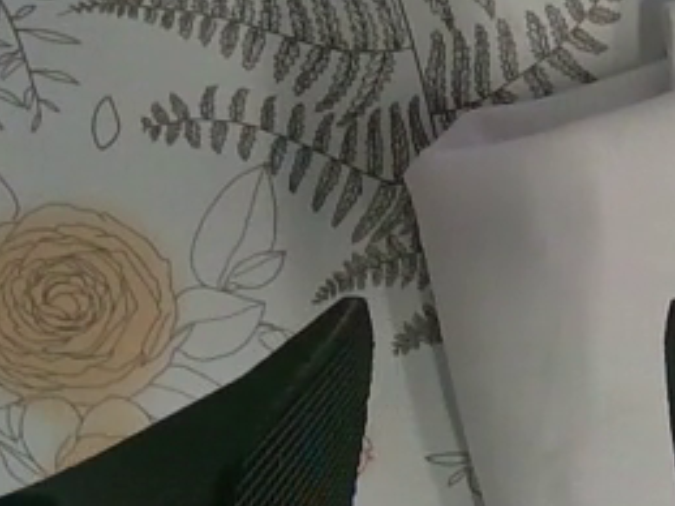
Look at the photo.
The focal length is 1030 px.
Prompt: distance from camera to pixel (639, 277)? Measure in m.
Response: 0.175

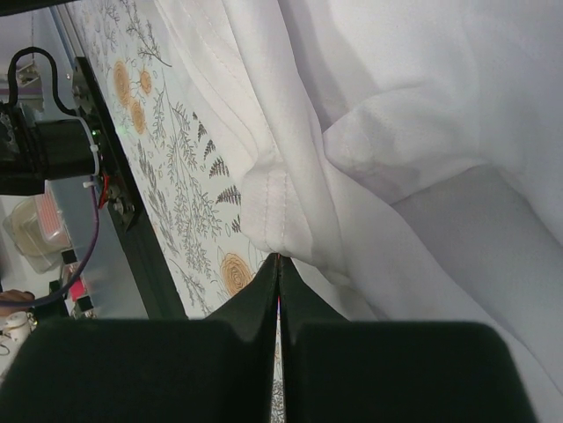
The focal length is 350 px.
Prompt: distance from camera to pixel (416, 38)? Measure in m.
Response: 0.104

